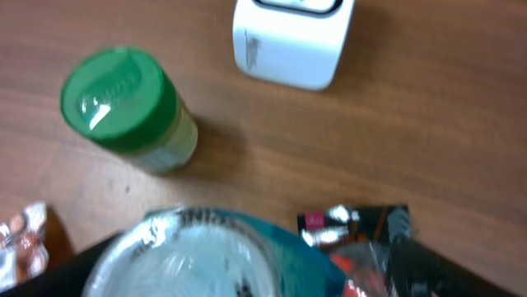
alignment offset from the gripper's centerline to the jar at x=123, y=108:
0.08 m to the left, 0.03 m up
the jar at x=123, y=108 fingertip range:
0.12 m
